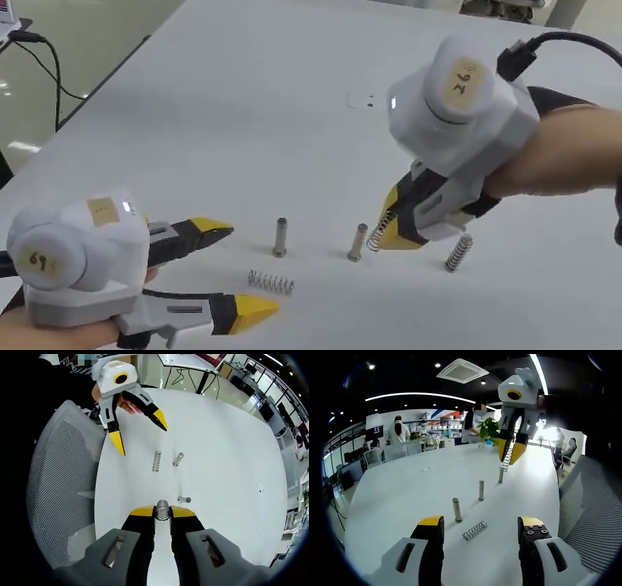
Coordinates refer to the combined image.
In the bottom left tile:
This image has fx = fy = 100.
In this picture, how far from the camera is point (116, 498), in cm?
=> around 22.2 cm
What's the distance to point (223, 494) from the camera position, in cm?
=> around 24.9 cm
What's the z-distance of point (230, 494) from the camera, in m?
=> around 0.250 m
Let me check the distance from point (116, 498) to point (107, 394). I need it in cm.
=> around 22.9 cm
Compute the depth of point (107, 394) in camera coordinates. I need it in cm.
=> around 14.2 cm
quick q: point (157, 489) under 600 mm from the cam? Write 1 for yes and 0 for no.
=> 1
